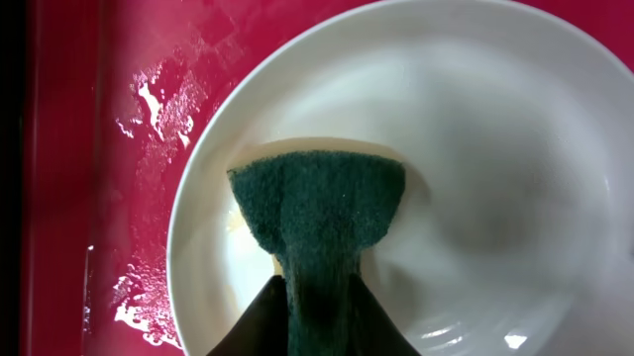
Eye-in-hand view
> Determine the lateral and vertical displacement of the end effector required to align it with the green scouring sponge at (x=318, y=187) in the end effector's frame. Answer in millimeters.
1 mm to the right, 28 mm up
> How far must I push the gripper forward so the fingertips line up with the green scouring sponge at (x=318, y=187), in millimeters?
14 mm
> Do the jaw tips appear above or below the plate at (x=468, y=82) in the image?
below
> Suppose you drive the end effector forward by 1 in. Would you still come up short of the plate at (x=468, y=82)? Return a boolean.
true
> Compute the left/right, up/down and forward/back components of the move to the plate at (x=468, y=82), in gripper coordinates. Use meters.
0.056 m to the right, 0.052 m up, 0.050 m forward
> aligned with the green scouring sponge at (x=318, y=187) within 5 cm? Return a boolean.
true
